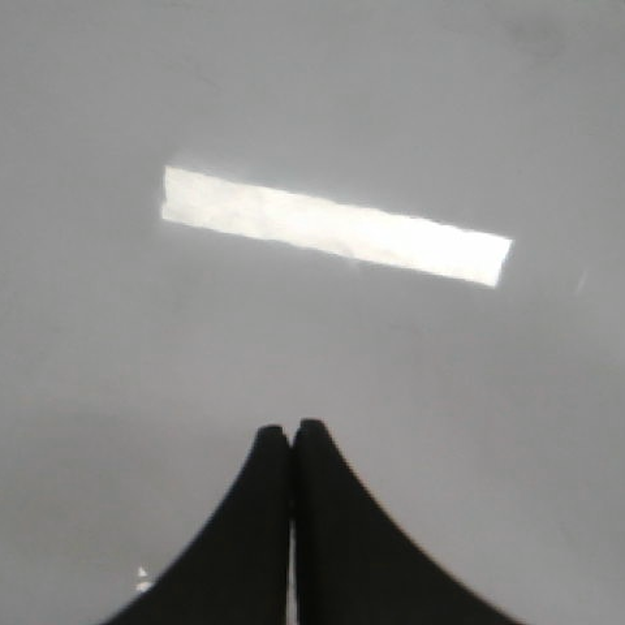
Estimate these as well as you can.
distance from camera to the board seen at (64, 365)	21.4 cm.
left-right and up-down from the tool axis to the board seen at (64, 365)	Left 7.5 cm, down 2.5 cm.
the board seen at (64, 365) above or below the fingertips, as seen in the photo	Above.
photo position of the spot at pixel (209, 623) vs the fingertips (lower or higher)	Lower.
